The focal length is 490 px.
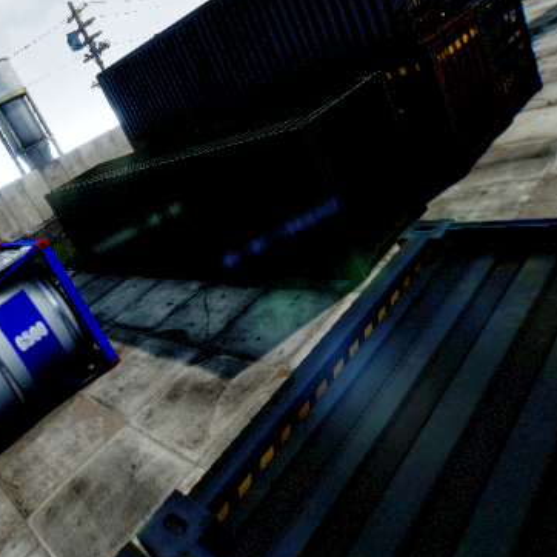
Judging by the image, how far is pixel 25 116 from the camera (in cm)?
3946

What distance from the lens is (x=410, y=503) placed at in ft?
6.45

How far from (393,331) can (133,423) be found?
21.0 ft

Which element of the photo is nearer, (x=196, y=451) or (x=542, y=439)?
(x=542, y=439)

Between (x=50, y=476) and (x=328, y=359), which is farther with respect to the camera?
(x=50, y=476)

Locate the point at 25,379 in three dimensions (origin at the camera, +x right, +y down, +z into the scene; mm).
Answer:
(-4748, 1886, 8782)

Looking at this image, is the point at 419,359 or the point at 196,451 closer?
the point at 419,359

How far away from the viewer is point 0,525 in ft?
23.5

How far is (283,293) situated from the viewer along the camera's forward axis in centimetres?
998

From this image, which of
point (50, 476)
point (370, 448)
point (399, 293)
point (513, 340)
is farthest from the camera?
point (50, 476)

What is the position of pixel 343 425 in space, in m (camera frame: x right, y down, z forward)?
(0.28, 0.66, 2.42)

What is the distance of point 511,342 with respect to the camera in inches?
97.2

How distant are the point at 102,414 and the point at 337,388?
7.22m

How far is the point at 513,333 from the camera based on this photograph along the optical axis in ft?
8.25

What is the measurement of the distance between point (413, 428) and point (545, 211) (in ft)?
26.0

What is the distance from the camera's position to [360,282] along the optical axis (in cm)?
925

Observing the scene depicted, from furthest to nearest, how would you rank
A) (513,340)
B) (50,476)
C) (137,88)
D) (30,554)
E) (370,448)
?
(137,88) > (50,476) > (30,554) > (513,340) > (370,448)

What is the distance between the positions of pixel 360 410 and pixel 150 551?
3.63 ft

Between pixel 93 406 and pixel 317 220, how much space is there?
5.40 m

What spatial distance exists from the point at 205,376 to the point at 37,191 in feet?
67.1

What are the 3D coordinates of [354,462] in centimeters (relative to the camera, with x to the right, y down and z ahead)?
(29, 75, 220)

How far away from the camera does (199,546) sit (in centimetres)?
196

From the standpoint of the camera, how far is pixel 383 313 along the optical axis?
9.80 feet
